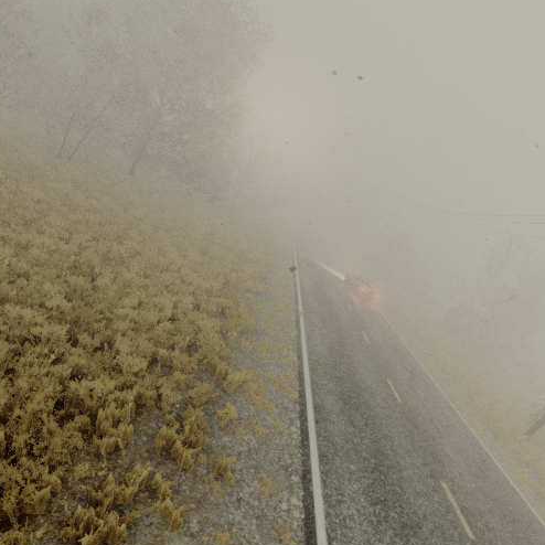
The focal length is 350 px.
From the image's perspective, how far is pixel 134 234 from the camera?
15.1m

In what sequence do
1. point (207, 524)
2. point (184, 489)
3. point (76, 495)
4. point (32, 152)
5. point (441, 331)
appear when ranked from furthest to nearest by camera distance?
point (441, 331), point (32, 152), point (184, 489), point (207, 524), point (76, 495)

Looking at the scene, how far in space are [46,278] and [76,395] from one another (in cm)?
401

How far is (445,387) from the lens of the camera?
16.9 metres

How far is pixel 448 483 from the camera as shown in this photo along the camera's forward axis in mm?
8387

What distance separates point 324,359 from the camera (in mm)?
12345

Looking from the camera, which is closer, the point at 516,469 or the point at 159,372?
the point at 159,372

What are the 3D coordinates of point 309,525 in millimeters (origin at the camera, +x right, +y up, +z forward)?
(626, -4216, 5660)

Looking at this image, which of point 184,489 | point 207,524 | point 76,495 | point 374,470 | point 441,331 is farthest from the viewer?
point 441,331

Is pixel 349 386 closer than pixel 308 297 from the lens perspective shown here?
Yes

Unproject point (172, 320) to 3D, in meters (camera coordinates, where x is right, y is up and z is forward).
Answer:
(-2.93, -1.46, 10.62)

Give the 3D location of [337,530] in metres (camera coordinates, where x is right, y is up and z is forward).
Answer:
(1.10, -4.35, 5.71)

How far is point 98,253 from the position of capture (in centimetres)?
1164

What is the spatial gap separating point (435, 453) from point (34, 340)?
10287 millimetres

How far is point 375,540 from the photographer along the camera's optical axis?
5.82 metres

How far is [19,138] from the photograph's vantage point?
22.2 meters

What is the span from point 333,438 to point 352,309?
46.7 ft

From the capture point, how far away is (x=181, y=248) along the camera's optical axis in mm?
16138

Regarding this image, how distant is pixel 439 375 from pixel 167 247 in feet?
50.5

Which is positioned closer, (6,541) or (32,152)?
(6,541)

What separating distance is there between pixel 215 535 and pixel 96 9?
2456cm

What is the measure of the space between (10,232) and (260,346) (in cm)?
761
